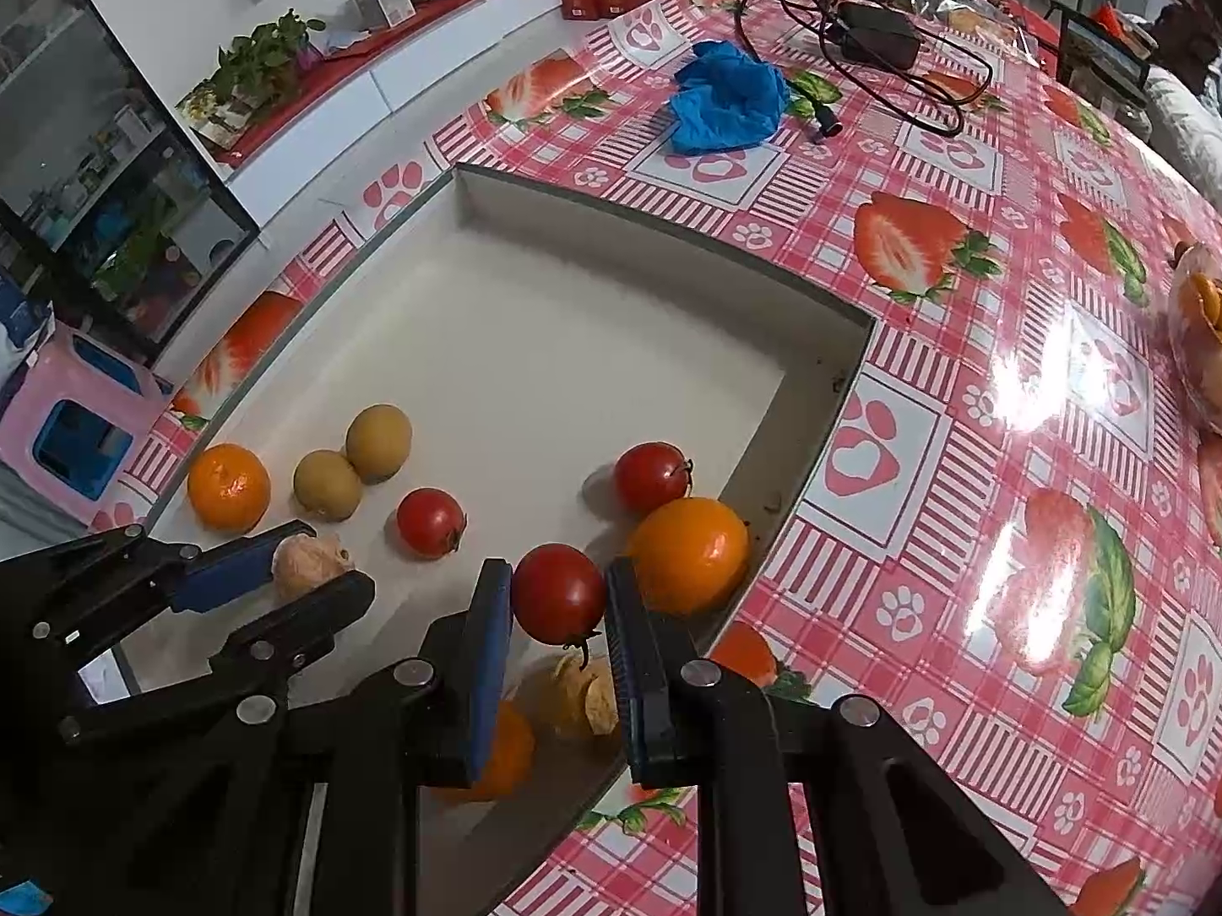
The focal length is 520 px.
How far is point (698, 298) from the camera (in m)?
0.200
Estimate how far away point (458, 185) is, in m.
0.238
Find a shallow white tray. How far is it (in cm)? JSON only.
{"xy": [540, 328], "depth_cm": 21.6}
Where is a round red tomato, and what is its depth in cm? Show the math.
Location: (653, 474)
Edge pixels: (617, 491), (686, 458)
Apparent size = √((686 - 617)² + (491 - 458)²) = 76 px
Actual size ≈ 2.4 cm
Distance from the camera = focal length · actual size / apparent size = 520 · 2.4 / 76 = 16.4 cm
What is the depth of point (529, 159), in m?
0.276
